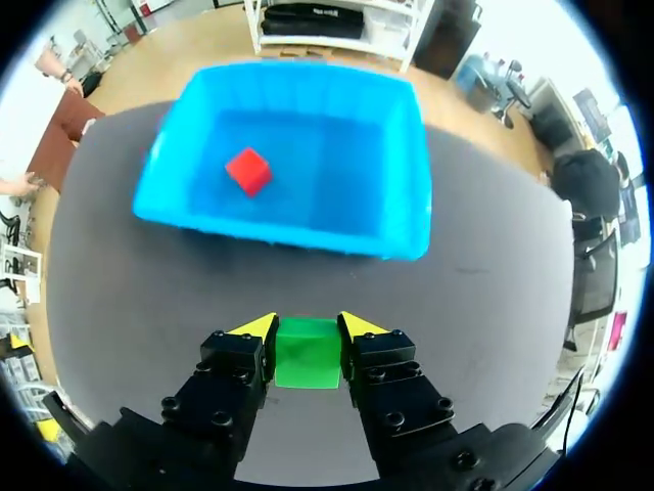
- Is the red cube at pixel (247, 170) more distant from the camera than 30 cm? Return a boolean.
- False
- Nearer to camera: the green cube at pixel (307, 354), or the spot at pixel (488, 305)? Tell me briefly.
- The nearer one is the green cube at pixel (307, 354).
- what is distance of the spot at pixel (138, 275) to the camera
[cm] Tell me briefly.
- About 18.7 cm from the camera.
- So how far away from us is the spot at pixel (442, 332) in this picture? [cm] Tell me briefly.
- 19.0 cm from the camera.
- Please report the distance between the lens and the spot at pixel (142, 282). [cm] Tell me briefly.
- I'd estimate 18.6 cm.
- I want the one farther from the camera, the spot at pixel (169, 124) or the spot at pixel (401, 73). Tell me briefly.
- The spot at pixel (401, 73), by depth.
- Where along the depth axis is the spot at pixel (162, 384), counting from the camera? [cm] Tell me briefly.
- Roughly 16.7 cm from the viewpoint.
